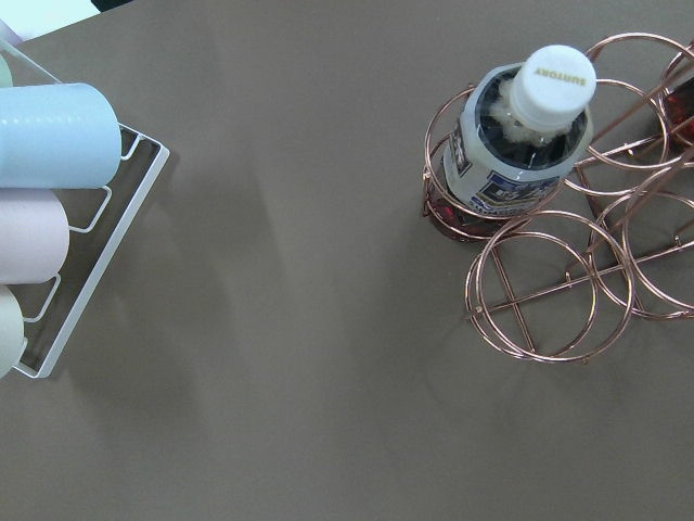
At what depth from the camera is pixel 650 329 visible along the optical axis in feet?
1.264

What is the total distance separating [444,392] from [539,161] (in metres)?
0.222

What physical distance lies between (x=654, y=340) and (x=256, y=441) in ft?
1.051

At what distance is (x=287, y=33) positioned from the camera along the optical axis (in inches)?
18.22

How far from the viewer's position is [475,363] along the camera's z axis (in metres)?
0.397

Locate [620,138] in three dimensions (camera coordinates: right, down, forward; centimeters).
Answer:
(22.2, -10.2, 41.0)

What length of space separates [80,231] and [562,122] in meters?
0.397

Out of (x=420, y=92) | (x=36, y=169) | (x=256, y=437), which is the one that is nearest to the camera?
(x=36, y=169)

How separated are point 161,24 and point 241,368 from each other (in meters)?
0.334

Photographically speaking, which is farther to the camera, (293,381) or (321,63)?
(321,63)

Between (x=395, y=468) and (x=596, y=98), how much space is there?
0.342 m

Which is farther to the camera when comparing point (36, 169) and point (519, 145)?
point (36, 169)

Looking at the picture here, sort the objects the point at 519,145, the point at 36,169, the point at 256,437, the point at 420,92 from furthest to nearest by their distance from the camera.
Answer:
the point at 420,92 > the point at 256,437 > the point at 36,169 > the point at 519,145

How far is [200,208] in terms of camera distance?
0.447 metres

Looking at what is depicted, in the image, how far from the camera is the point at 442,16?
1.464 ft

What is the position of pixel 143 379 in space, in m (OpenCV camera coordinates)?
(-0.173, 0.099, 0.429)

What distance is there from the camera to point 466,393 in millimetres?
394

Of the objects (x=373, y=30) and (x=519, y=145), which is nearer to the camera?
(x=519, y=145)

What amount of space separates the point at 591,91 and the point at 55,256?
348 millimetres

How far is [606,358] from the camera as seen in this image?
386mm

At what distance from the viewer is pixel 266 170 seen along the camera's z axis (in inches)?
17.50

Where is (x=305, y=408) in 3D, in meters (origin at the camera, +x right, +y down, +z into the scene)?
(-0.034, 0.117, 0.408)

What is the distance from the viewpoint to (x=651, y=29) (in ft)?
1.383
